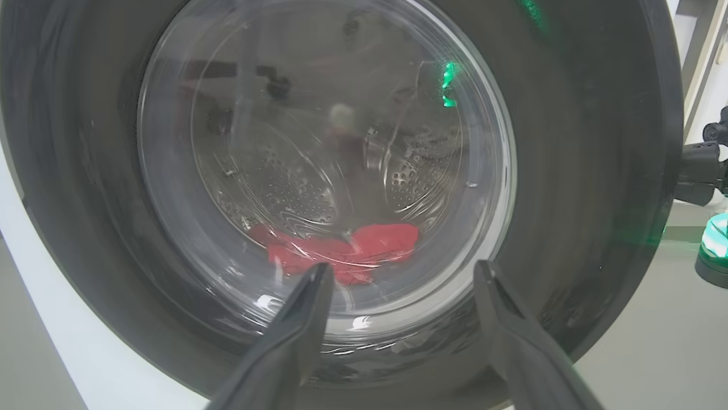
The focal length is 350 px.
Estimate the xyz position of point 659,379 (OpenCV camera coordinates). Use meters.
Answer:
(0.612, 0.360, 0.627)

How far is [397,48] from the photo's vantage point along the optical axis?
1.031 ft

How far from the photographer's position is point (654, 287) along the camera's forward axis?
919mm

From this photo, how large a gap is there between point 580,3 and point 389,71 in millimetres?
157

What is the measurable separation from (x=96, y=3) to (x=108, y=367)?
1.169 feet

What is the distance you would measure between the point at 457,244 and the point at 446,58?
0.17 metres

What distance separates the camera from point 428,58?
12.37 inches

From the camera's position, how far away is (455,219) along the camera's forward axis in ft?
1.17

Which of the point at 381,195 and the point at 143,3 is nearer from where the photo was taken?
the point at 143,3

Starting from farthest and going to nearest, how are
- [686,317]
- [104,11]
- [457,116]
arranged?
1. [686,317]
2. [457,116]
3. [104,11]

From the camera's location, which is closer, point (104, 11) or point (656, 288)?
point (104, 11)

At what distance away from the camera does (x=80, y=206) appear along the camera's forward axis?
304 millimetres

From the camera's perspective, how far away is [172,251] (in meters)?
0.35

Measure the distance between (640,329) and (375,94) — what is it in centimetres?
89.5

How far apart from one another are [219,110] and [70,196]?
0.14 m

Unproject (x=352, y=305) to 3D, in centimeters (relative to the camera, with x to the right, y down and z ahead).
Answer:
(-1.2, 11.0, 37.6)

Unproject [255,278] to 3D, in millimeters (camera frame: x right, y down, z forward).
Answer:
(-113, 79, 377)

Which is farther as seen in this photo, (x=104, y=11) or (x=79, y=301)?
(x=79, y=301)

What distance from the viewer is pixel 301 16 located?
308mm

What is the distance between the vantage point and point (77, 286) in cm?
32.0

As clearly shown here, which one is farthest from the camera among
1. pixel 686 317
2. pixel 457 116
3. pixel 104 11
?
pixel 686 317

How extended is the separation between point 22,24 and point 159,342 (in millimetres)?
268

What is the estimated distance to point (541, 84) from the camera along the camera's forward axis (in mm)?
262
